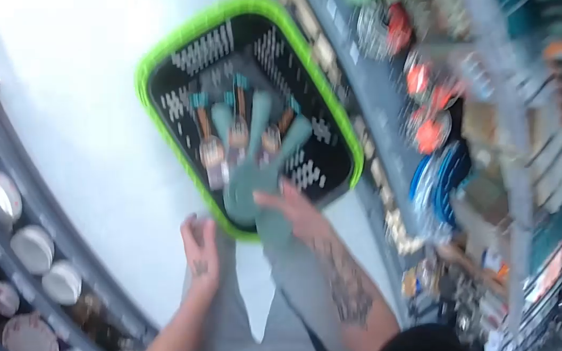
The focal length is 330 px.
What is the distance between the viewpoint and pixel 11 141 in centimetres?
87.9

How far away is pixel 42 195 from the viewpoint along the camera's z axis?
3.195 ft

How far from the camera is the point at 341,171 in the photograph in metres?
0.794

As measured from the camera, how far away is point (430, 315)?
1.377 metres

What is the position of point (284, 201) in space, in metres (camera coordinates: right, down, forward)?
(0.006, 0.046, 0.593)

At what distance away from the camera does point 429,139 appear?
73.6 cm

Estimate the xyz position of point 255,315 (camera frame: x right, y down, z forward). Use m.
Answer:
(-0.078, 0.524, 1.149)

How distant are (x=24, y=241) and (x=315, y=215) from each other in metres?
0.958

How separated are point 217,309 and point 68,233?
0.800 metres

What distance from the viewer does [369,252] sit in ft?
4.410

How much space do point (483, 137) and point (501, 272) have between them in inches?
12.92

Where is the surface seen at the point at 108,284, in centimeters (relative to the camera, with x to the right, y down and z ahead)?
(-65.6, 44.6, 111.1)

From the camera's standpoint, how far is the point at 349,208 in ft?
4.104

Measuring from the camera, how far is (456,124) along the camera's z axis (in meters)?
0.719

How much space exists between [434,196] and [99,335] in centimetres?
124.6

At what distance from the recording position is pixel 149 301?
1231mm
